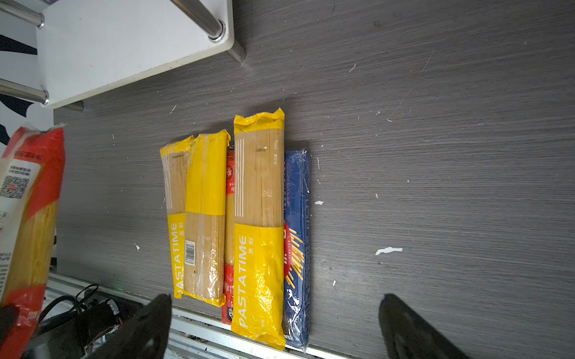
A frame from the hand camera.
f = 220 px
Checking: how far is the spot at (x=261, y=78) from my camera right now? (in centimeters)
36.7 cm

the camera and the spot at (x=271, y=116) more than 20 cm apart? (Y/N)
Y

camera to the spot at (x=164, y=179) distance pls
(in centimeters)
41.2 cm

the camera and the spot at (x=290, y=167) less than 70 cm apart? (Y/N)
Y

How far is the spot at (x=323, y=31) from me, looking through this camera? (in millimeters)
331 mm

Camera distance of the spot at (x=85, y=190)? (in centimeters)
53.3 cm

